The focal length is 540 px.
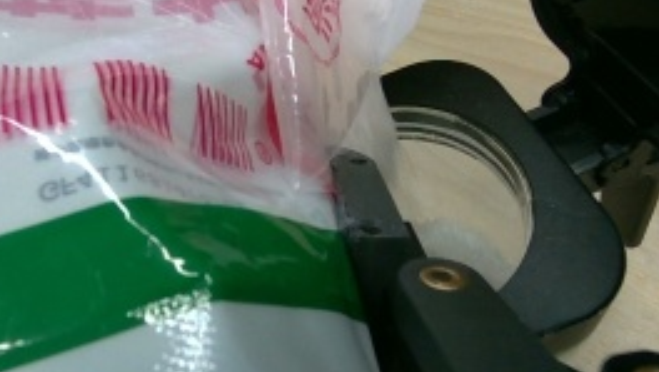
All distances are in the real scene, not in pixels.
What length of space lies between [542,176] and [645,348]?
0.090 m

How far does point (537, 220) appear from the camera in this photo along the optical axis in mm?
113

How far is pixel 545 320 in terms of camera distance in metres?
0.102

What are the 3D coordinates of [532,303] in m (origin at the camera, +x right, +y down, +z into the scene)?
(0.036, 0.021, 0.104)

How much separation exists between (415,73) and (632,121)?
0.049m

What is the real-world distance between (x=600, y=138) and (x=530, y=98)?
0.119 meters

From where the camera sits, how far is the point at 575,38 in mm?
124

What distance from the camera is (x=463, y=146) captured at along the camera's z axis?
13.4 centimetres

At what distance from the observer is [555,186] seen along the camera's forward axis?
116 mm

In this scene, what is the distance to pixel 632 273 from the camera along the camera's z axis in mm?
187

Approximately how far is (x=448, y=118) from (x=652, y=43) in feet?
0.140

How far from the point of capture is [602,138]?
0.120 metres

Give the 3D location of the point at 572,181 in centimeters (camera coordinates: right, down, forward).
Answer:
(4.9, -0.1, 11.7)

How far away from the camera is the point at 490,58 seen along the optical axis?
250 mm

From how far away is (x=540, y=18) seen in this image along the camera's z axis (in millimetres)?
130

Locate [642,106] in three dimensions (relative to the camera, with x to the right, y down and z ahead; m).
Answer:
(0.061, -0.016, 0.112)
